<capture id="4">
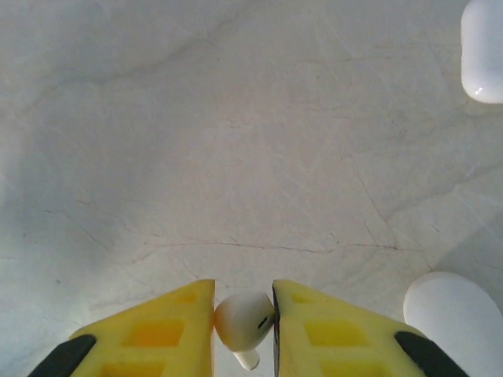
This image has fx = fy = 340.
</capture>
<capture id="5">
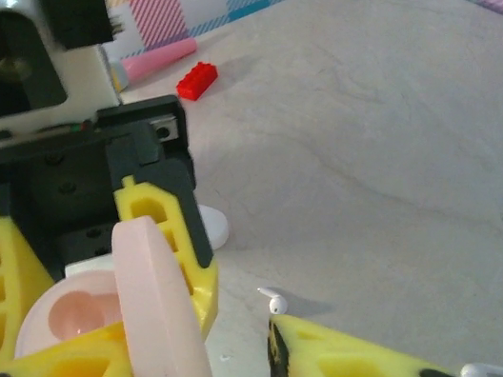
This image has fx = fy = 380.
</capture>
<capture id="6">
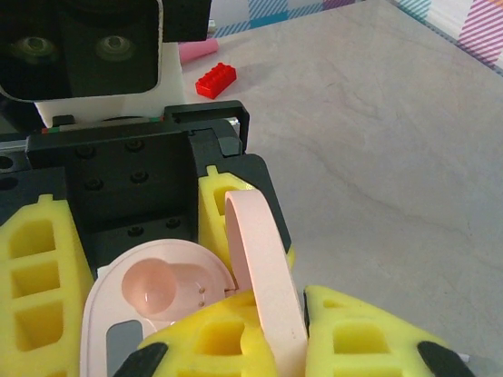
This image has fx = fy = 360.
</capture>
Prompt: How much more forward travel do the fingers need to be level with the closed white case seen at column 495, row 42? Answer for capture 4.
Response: 4.2 inches

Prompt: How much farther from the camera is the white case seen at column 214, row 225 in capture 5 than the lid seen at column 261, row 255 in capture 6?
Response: 11.8 inches

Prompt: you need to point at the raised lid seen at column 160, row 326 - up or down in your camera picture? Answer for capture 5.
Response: up

